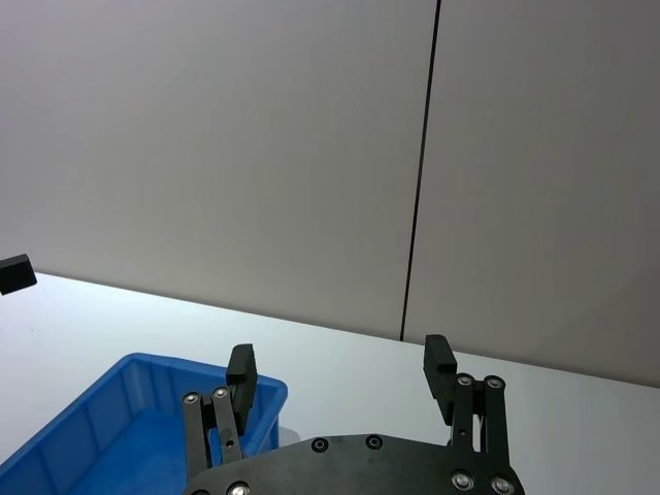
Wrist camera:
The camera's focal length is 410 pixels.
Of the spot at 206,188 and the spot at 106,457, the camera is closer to the spot at 106,457.
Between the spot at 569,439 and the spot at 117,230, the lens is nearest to the spot at 569,439.
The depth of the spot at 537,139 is 0.429 m.
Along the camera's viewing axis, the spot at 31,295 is 0.649 m out.
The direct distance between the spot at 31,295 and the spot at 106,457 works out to 0.398 m.
